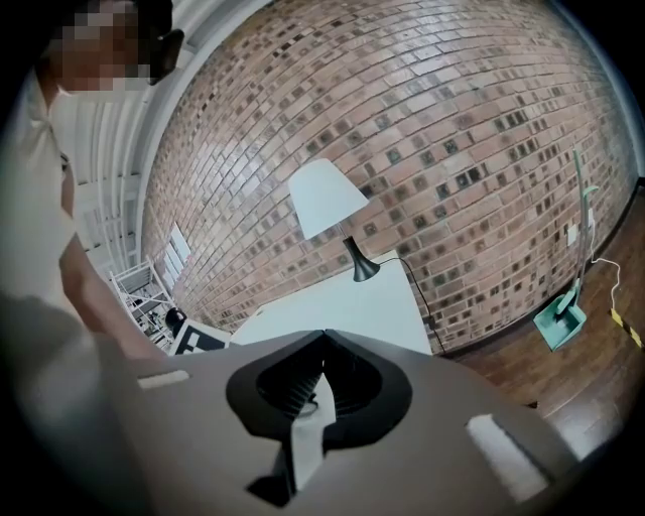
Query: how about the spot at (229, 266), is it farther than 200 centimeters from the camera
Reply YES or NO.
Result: NO
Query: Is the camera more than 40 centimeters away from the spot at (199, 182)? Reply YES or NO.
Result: YES
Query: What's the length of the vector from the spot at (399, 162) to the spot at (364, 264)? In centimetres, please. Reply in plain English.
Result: Straight line: 35 centimeters.
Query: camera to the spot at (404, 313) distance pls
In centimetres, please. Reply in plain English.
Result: That's 24 centimeters.
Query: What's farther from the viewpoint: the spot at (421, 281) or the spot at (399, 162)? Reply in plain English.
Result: Looks like the spot at (421, 281).
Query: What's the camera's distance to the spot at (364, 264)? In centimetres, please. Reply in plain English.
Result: 46 centimeters or so.
